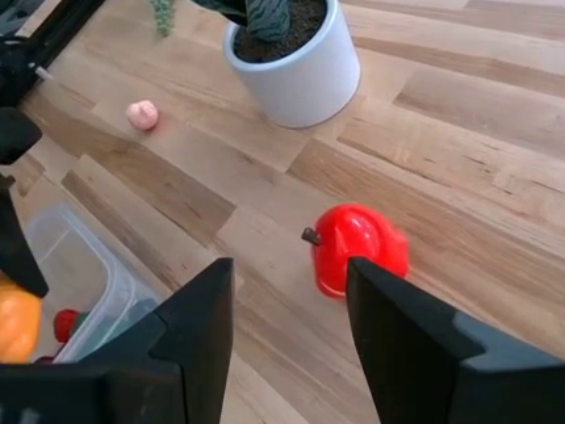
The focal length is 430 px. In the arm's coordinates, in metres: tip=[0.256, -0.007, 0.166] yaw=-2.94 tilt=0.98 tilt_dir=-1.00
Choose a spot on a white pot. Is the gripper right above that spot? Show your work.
White pot: pixel (301, 62)
Going straight down, the gripper lands at: (417, 373)
Error right in the picture ~ -0.032 m
Error up in the picture ~ 0.202 m
Picture right, in the arm's axes = (cos(yaw), sin(yaw)) = (cos(-2.94), sin(-2.94)) = (-0.980, -0.200)
Picture up, in the arm's axes = (-sin(yaw), cos(yaw)) = (0.200, -0.980)
Move = error right * picture right + error up * picture up = -0.032 * (-0.980, -0.200) + 0.202 * (0.200, -0.980) = (0.072, -0.192) m
Goal = tip + move = (0.256, -0.007) + (0.072, -0.192) = (0.328, -0.199) m
Distance to move = sqrt(0.072**2 + (-0.192)**2) = 0.205 m
Lined up (within 0.02 m)? 0.205 >= 0.02, so no
